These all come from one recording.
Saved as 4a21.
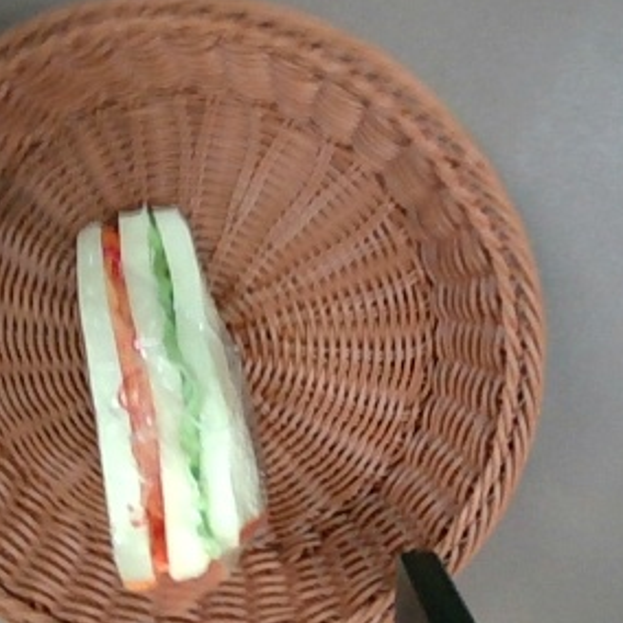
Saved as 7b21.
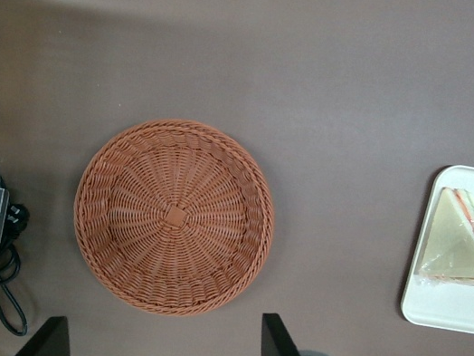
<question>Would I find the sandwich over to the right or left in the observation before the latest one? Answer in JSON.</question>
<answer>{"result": "left"}</answer>
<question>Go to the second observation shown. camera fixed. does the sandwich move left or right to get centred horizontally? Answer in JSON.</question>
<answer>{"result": "left"}</answer>
